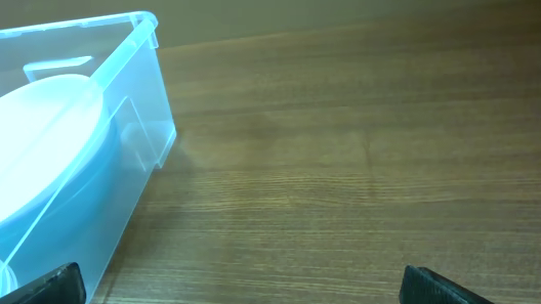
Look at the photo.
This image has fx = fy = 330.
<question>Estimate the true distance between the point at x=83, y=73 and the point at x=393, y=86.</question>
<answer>36.4 cm</answer>
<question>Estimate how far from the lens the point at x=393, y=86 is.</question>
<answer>41.4 cm</answer>
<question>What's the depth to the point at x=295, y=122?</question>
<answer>38.5 cm</answer>
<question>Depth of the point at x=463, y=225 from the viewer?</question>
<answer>26.1 cm</answer>
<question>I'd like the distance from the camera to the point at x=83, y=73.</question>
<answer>36.3 cm</answer>
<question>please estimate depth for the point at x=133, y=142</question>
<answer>30.0 cm</answer>
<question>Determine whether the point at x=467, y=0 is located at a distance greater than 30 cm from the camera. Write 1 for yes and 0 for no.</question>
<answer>1</answer>
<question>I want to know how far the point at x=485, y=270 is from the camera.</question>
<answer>23.4 cm</answer>
